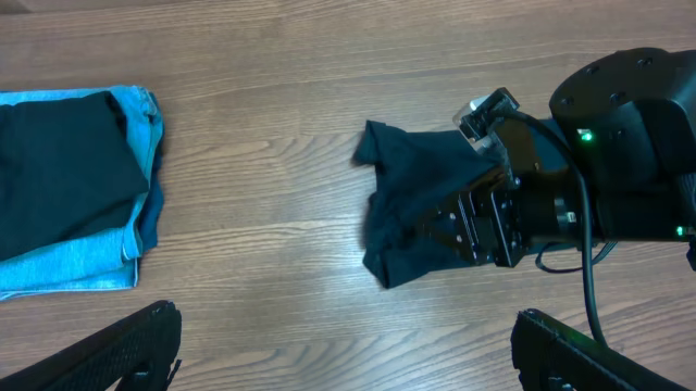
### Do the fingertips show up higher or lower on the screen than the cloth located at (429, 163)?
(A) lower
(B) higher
A

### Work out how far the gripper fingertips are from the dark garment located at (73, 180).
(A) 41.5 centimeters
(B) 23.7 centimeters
A

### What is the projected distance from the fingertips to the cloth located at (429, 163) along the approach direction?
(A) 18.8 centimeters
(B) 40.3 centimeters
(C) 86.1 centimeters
B

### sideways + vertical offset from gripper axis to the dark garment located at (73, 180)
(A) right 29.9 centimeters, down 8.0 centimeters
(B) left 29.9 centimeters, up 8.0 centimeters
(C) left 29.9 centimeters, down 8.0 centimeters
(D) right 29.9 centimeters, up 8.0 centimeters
C

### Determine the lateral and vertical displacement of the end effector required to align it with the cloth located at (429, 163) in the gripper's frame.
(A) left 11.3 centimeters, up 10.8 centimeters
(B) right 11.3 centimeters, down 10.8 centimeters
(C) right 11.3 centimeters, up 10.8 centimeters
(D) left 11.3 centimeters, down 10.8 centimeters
B

